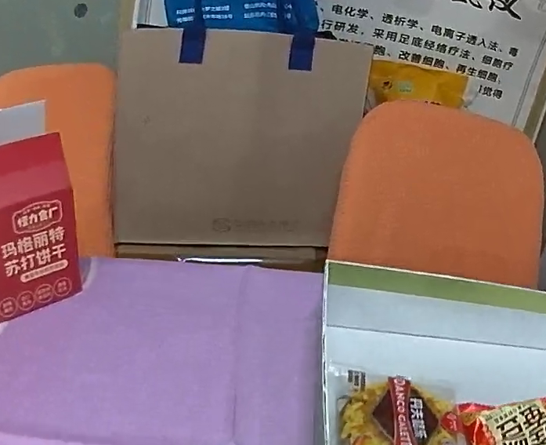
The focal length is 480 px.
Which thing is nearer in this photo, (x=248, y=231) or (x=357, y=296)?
(x=357, y=296)

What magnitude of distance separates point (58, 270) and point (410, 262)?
54.2 centimetres

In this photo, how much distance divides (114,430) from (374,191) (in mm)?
544

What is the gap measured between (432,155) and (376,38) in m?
0.38

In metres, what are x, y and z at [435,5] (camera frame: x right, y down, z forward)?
(0.311, -0.480, 0.927)

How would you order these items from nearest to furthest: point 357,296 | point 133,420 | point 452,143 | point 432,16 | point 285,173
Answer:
point 133,420 < point 357,296 < point 452,143 < point 285,173 < point 432,16

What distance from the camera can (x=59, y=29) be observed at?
101.7 centimetres

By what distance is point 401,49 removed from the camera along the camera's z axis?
3.228ft

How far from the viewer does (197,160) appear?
824 mm

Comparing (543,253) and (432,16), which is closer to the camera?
(432,16)

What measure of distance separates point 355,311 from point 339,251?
1.088ft

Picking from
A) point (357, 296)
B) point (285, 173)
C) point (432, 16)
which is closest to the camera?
point (357, 296)

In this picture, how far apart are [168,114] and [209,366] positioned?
1.729 ft

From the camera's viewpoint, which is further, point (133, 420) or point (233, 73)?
point (233, 73)

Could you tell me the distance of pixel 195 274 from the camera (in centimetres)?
49.9

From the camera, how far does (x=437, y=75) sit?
995 millimetres

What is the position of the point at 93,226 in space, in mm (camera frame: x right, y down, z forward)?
(-337, -7, 866)

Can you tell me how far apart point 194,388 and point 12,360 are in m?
0.17

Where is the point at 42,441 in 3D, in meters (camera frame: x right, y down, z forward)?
(-0.174, 0.140, 0.293)

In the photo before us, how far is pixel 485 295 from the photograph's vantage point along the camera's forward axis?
40.4 centimetres

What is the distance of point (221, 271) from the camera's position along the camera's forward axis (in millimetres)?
508

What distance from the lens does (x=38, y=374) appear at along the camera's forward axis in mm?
352

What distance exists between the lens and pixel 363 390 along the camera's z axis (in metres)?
0.33
